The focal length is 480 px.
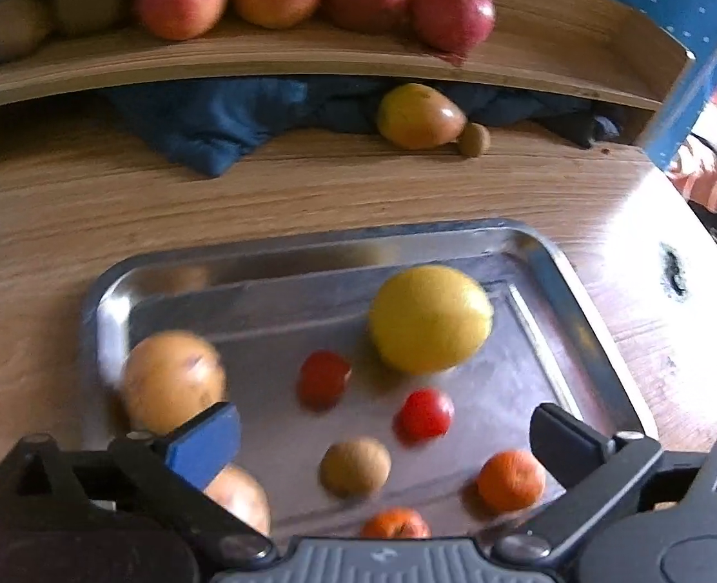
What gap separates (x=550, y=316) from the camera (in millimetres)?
291

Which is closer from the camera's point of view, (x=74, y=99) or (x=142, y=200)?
(x=142, y=200)

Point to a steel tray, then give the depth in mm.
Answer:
(533,318), 288 mm

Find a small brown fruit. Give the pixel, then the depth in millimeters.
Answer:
(355, 467), 198 millimeters

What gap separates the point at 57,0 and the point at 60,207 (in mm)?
154

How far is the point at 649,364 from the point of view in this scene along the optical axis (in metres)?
0.29

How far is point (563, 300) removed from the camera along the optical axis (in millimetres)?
295

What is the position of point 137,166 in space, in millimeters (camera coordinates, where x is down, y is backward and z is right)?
(-87, -301, -155)

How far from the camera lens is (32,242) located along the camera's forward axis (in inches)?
9.78

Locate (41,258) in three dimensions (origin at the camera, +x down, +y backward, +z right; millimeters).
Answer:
(-20, -244, -193)

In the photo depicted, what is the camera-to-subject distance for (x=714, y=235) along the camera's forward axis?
4.792ft

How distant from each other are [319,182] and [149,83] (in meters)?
0.14

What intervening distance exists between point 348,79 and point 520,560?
1.087ft

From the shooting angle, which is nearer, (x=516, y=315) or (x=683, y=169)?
(x=516, y=315)

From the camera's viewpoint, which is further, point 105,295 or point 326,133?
point 326,133

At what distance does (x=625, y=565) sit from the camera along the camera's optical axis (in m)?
0.05

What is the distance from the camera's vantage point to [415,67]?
12.82 inches

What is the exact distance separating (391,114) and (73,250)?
0.24m

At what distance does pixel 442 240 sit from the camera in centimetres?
29.8

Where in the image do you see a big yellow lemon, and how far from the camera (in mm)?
(429, 319), 220 mm
